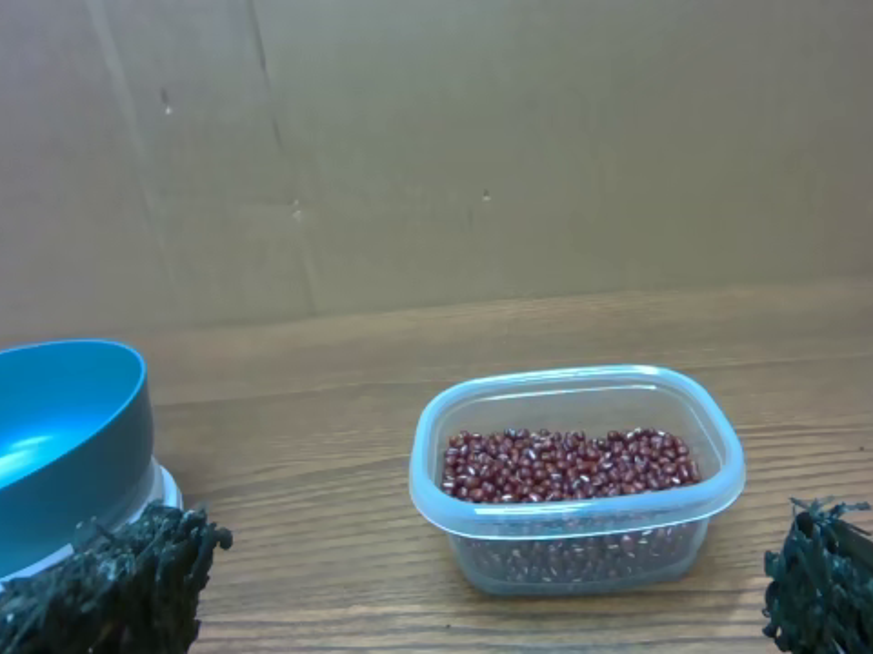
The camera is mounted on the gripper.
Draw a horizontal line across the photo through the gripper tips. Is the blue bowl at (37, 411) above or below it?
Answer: In the photo, the blue bowl at (37, 411) is above the gripper tips.
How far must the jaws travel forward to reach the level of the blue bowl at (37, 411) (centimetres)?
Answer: Close to 24 cm.
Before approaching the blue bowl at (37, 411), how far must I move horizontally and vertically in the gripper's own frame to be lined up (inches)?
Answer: The gripper should go 12 in left and 5 in down.
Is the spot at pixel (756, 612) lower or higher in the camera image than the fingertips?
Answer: In the camera image, the spot at pixel (756, 612) appears lower than the fingertips.
